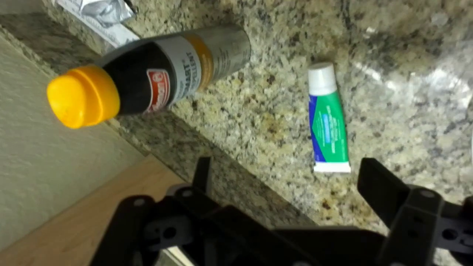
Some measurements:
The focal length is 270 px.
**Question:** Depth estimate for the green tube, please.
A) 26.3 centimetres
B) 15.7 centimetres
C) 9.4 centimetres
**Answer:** A

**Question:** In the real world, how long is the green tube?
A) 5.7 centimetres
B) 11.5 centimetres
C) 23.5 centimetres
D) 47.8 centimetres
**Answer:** B

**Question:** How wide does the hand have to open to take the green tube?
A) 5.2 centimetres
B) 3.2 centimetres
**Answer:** B

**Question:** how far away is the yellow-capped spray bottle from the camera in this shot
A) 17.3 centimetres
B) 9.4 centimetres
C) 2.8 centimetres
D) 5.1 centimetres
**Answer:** A

